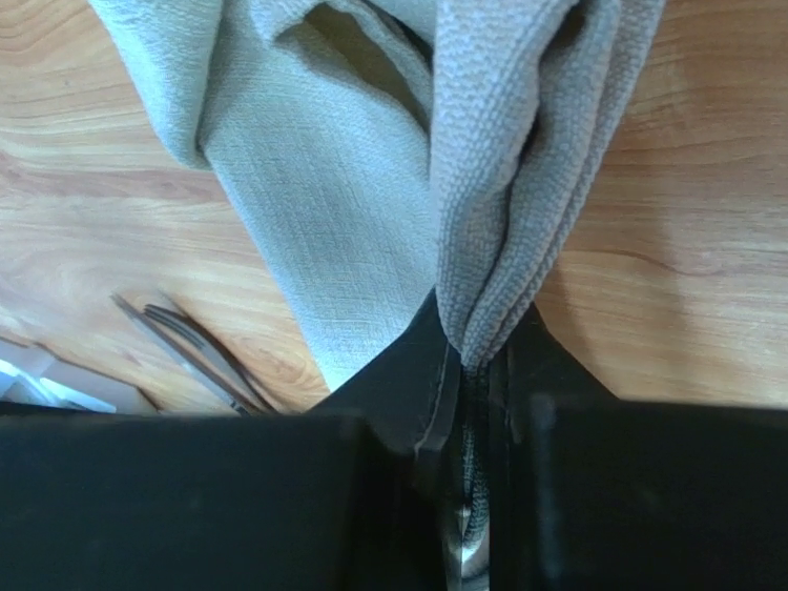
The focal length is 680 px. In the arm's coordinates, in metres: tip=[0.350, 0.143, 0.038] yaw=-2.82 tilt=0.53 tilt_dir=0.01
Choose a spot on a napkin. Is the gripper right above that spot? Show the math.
Napkin: at (366, 72)
Spot straight below the gripper: (524, 221)
Offset right in the image ~ -0.032 m
Offset up in the image ~ 0.039 m
Image right, in the arm's axes = (cos(yaw), sin(yaw)) = (cos(-2.82), sin(-2.82)) = (-0.949, -0.316)
Image up, in the arm's axes = (-sin(yaw), cos(yaw)) = (0.316, -0.949)
Move = offset right * image right + offset up * image up = -0.032 * (-0.949, -0.316) + 0.039 * (0.316, -0.949) = (0.043, -0.027) m
New position = tip + move = (0.350, 0.143) + (0.043, -0.027) = (0.393, 0.116) m
Length of the move = sqrt(0.043**2 + (-0.027)**2) = 0.051 m
Lined up (within 0.02 m)? 0.051 >= 0.02, so no
